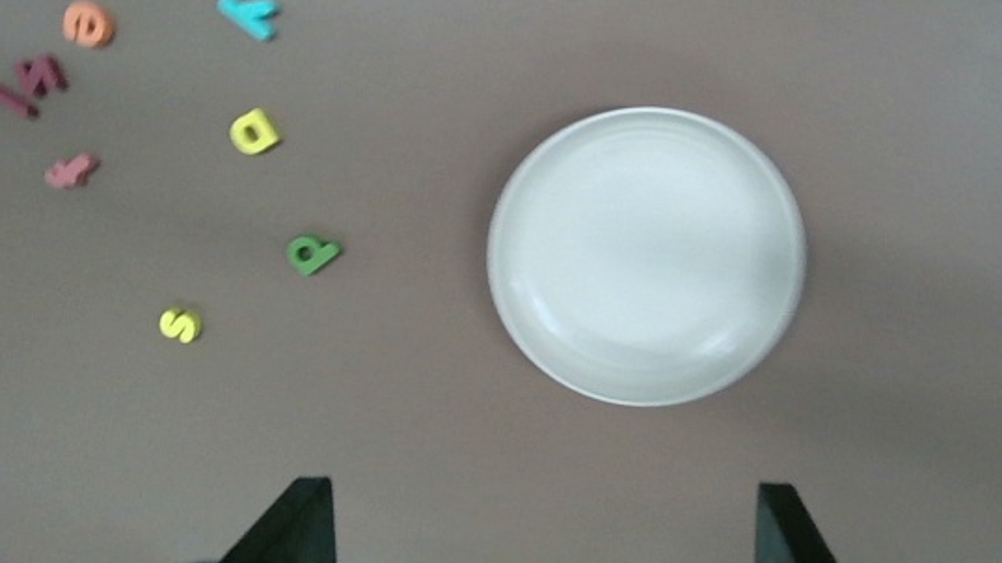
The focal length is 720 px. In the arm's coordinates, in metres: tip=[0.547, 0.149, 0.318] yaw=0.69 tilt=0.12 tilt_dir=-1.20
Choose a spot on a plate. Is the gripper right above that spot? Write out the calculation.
Plate: pixel (645, 243)
Spot straight below the gripper: (595, 216)
Error right in the image: about 0.032 m
Error up in the image: about -0.019 m
Image right, in the arm's axes = (cos(yaw), sin(yaw)) = (cos(0.69), sin(0.69)) = (0.771, 0.637)
Image up, in the arm's axes = (-sin(yaw), cos(yaw)) = (-0.637, 0.771)
Move = error right * image right + error up * image up = 0.032 * (0.771, 0.637) + (-0.019) * (-0.637, 0.771) = (0.037, 0.006) m
New position = tip + move = (0.547, 0.149) + (0.037, 0.006) = (0.584, 0.155) m
Length of the move = sqrt(0.037^2 + 0.006^2) = 0.037 m
Lined up (within 0.02 m)? 0.037 >= 0.02, so no
